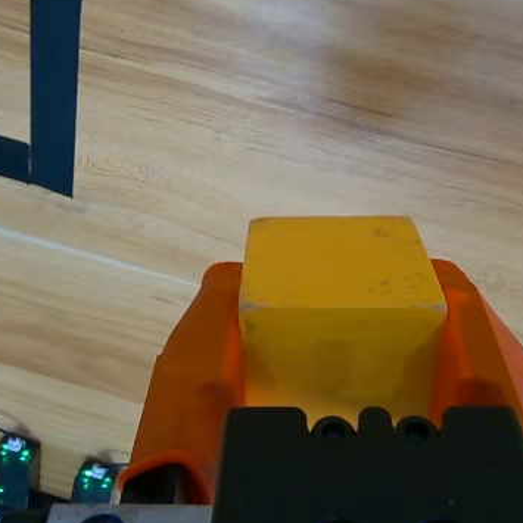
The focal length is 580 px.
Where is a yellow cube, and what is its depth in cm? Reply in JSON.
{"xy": [344, 307], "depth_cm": 11.8}
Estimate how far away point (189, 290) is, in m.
0.277
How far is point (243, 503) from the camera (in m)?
0.070
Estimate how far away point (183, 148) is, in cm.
23.9
